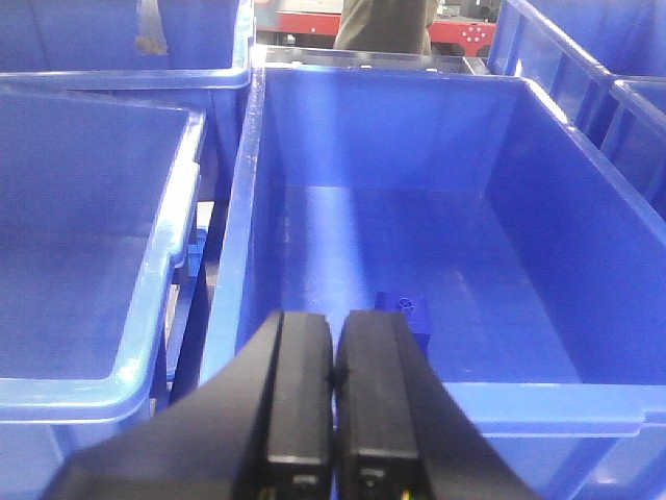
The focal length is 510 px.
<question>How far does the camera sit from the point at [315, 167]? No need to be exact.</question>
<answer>I'd estimate 69 centimetres.</answer>
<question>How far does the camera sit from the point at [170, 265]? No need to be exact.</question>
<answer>I'd estimate 35 centimetres.</answer>
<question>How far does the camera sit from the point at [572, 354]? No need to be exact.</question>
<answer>I'd estimate 49 centimetres.</answer>
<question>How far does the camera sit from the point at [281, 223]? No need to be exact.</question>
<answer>I'd estimate 65 centimetres.</answer>
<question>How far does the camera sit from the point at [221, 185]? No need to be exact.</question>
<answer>I'd estimate 61 centimetres.</answer>
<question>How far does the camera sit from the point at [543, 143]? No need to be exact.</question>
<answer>I'd estimate 58 centimetres.</answer>
